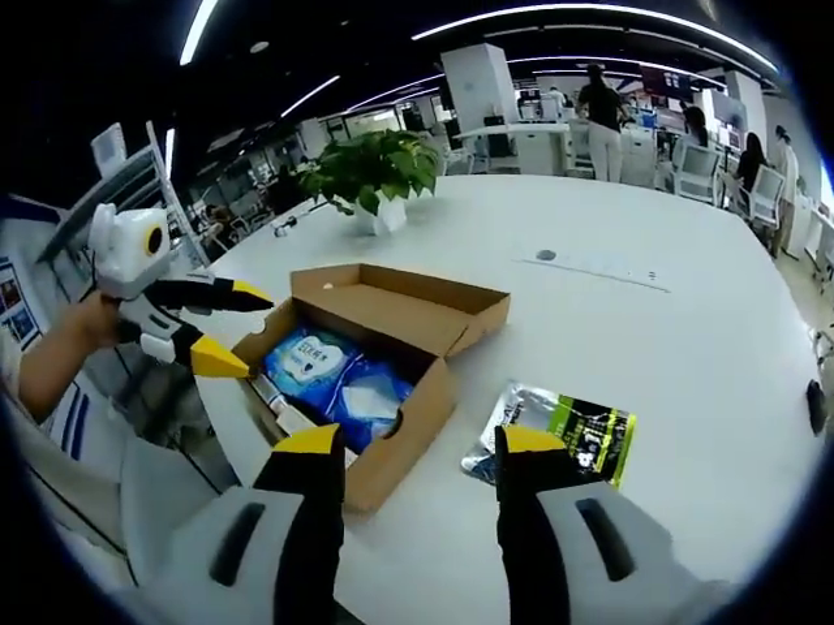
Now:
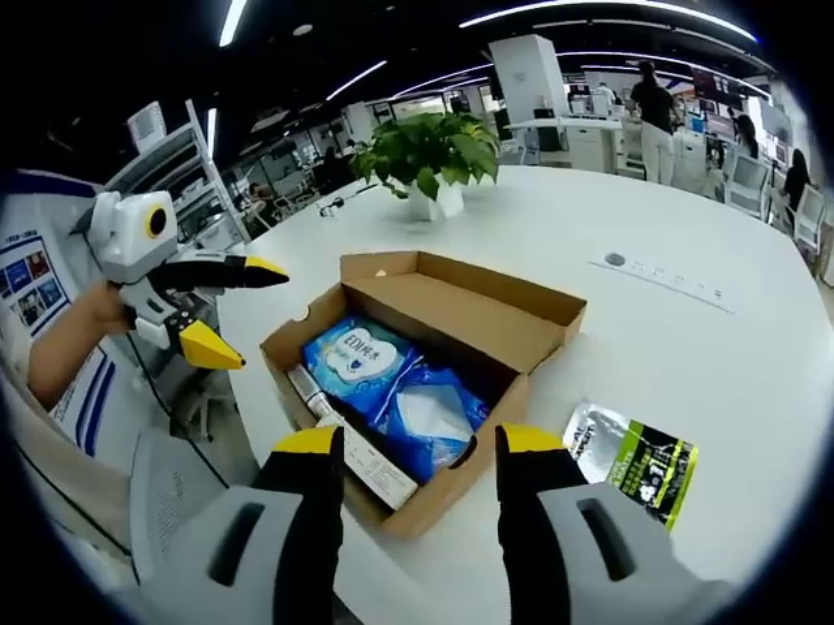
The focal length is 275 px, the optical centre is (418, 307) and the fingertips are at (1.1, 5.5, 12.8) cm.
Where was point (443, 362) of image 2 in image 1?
[380, 357]
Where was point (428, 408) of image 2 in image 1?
[368, 396]
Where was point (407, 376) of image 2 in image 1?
[351, 372]
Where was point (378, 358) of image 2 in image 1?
[326, 360]
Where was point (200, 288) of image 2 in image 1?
[188, 307]
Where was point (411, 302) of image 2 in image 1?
[352, 309]
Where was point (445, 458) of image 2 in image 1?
[380, 433]
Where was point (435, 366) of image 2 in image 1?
[373, 361]
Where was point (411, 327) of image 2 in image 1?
[353, 331]
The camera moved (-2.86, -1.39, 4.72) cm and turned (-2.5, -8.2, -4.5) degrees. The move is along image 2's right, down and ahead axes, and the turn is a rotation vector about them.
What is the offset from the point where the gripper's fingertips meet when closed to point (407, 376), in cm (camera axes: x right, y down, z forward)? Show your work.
In image 1: (351, 372)
Lens distortion: small
With the camera's turn undone = (351, 372) rotated by (2.5, 8.2, 4.5) degrees = (388, 354)
Shift in y = 354 - 376 = -22 px
Pixels from centre = 354 - 307 = 47 px
Depth = (focal length · move down - pixels from centre · move ahead) / shift = (275 · (-1.39) - 47 · 4.72) / (-22) = (-382.25 - 221.84) / (-22) = -604.09 / (-22) = 27.5 cm
Right of the camera = (x - centre x) · depth / focal length = (407 - 418) · 27.5 / 275 = -1.1 cm
Down from the camera = (y - centre y) · depth / focal length = (376 - 307) · 27.5 / 275 = 6.9 cm
From the fingertips = (right, down, depth) - fingertips = (-1.1, 6.9, 27.5) - (1.1, 5.5, 12.8) = (-2.2, 1.4, 14.7) cm
Between the fingers? no
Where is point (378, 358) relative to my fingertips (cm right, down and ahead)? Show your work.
In image 1: (326, 360)
Lens distortion: too large to triangulate
Depth ≈ 31.6 cm
Right of the camera ≈ -4.7 cm
Down from the camera ≈ 6.0 cm
From the fingertips = (right, down, depth) - fingertips = (-4.7, 6.0, 31.6) - (1.1, 5.5, 12.8) = (-5.8, 0.5, 18.8) cm
Between the fingers? no
